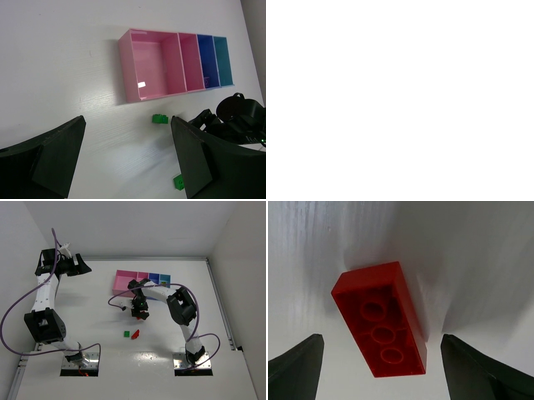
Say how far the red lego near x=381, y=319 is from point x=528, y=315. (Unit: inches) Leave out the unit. 3.1
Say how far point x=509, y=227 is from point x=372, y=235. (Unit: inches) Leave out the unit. 2.4
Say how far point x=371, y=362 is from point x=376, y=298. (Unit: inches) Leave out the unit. 1.8
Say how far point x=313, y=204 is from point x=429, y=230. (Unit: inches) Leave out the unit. 2.2
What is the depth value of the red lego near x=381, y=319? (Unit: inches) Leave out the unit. 5.1
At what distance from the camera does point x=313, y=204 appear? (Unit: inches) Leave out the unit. 4.7
